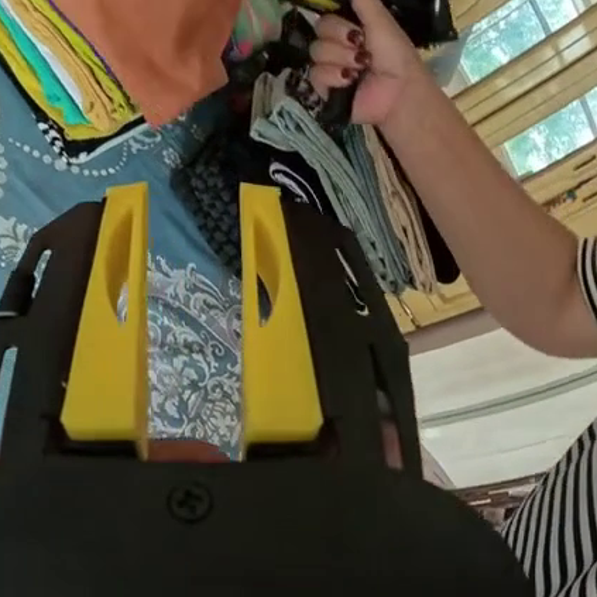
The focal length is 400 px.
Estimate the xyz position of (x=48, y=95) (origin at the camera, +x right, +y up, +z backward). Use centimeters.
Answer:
(-37.2, 30.0, -46.0)

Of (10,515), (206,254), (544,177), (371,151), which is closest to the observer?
(10,515)

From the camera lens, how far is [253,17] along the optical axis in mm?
743

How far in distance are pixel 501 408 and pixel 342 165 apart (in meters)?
2.404

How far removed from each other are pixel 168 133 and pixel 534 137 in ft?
4.744

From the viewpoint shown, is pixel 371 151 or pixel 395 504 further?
pixel 371 151

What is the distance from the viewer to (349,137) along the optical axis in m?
0.624

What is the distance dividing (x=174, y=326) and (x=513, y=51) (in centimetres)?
149.4

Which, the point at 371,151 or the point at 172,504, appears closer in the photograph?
the point at 172,504

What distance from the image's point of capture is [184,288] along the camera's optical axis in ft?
2.242

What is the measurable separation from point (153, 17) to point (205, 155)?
0.296 metres

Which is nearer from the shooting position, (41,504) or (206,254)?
(41,504)

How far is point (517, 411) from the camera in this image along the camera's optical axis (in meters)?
2.443

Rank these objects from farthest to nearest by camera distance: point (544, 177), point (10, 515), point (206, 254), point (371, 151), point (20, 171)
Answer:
1. point (544, 177)
2. point (206, 254)
3. point (371, 151)
4. point (20, 171)
5. point (10, 515)

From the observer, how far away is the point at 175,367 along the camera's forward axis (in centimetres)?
62.5

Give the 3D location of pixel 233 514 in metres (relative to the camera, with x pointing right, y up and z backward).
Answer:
(-0.008, -0.032, -0.054)

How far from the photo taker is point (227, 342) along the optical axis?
73.4 cm

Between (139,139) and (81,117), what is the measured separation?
0.687 feet

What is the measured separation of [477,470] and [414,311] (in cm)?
185.3

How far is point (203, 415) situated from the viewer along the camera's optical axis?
0.646 metres

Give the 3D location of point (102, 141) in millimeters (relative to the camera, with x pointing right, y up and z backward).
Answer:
(-331, 262, -579)

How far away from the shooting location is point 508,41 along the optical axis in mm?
1186

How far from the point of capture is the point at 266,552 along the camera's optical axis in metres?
0.052
